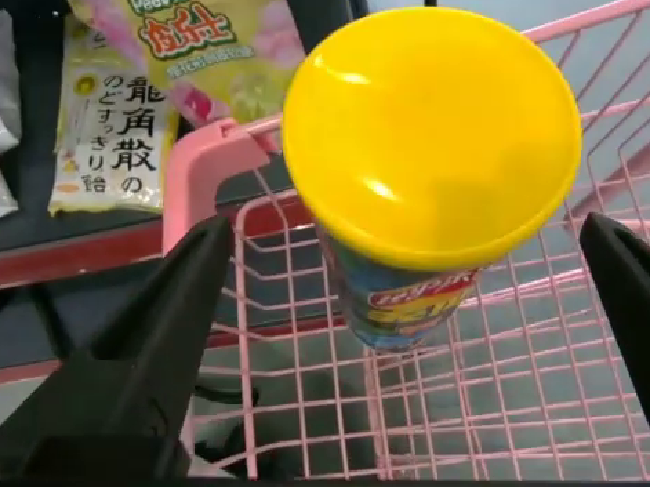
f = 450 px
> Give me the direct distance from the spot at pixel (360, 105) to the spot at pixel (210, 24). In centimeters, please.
29.7
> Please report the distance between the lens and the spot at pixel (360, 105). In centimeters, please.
11.0
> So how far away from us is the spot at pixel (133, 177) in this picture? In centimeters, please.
48.2
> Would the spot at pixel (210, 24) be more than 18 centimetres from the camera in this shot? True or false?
true
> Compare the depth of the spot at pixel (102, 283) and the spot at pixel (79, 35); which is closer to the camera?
spot at pixel (79, 35)
